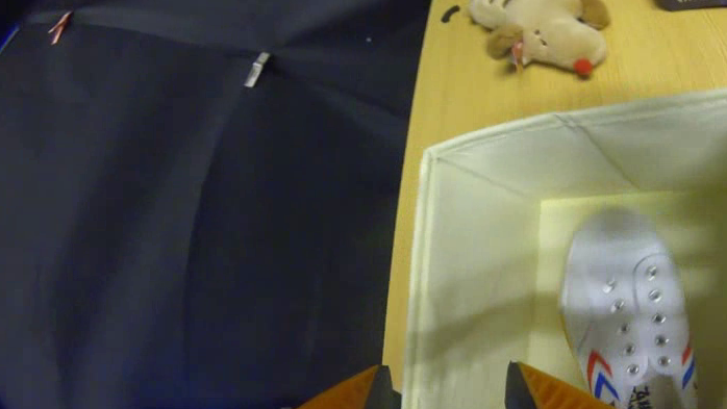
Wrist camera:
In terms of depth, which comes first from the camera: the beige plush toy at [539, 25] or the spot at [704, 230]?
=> Of the spot at [704, 230] and the beige plush toy at [539, 25], the one nearer the lens is the spot at [704, 230].
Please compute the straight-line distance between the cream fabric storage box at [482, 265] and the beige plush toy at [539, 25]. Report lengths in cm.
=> The distance from the cream fabric storage box at [482, 265] to the beige plush toy at [539, 25] is 30.3 centimetres.
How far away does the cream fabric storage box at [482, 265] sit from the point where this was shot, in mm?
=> The estimated depth of the cream fabric storage box at [482, 265] from the camera is 227 millimetres.
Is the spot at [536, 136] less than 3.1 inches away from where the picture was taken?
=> No
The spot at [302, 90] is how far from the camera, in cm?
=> The spot at [302, 90] lies at roughly 88.4 centimetres from the camera.
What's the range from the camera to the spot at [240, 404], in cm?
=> Along the camera's viewing axis, the spot at [240, 404] is 66.8 centimetres out.
